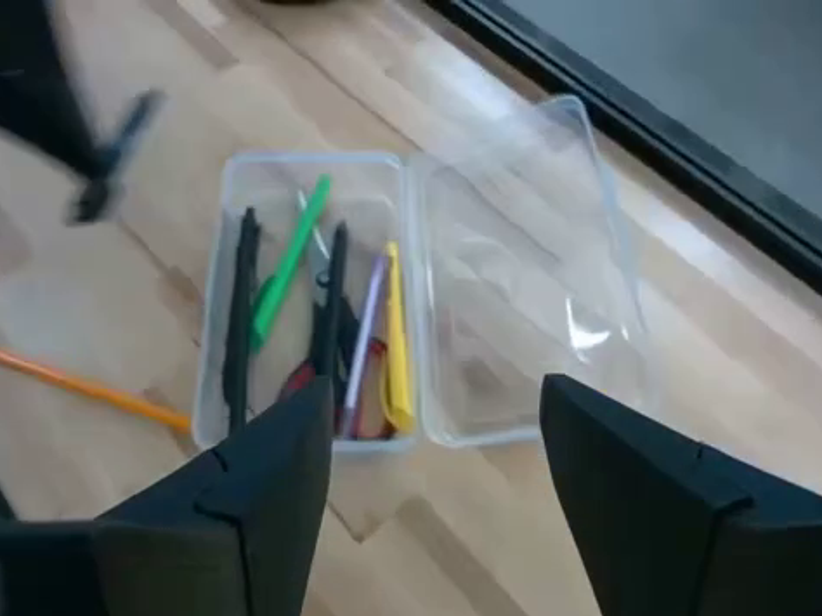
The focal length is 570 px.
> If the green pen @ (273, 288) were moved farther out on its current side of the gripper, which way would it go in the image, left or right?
Left.
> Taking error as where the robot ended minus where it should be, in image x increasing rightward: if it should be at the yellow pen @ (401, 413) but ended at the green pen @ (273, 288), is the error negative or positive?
Negative.
